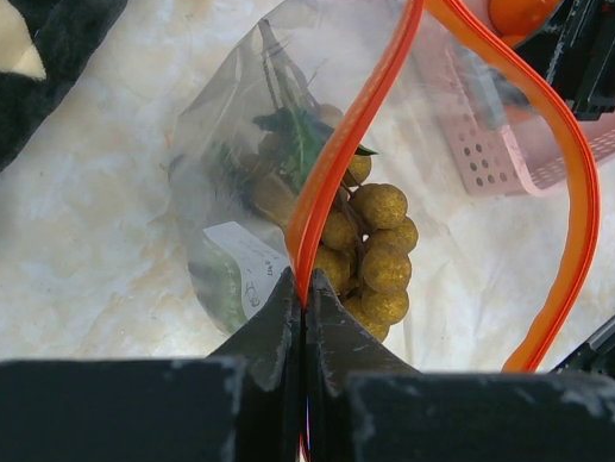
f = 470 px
the depth at the spot at (x=503, y=163)?
Answer: Roughly 0.374 m
camera to the spot at (x=595, y=30) distance pls
Answer: Roughly 0.341 m
Give the depth of the spot at (x=168, y=64) relative to the camera.
Answer: Roughly 0.354 m
The spot at (x=8, y=441) and the spot at (x=76, y=275): which of them is farther from the lens?
Answer: The spot at (x=76, y=275)
Report the depth value at the spot at (x=585, y=213).
Answer: Roughly 0.170 m
Need depth of the spot at (x=187, y=89) from the camera.
Answer: Roughly 0.358 m
Distance, the spot at (x=8, y=441) to the spot at (x=585, y=213)?
Answer: Roughly 0.186 m
